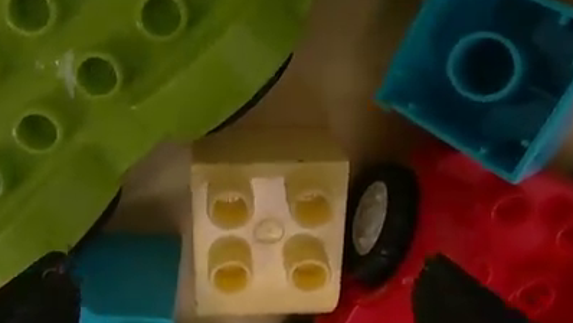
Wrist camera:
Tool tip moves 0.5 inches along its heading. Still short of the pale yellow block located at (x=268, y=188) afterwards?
Yep.
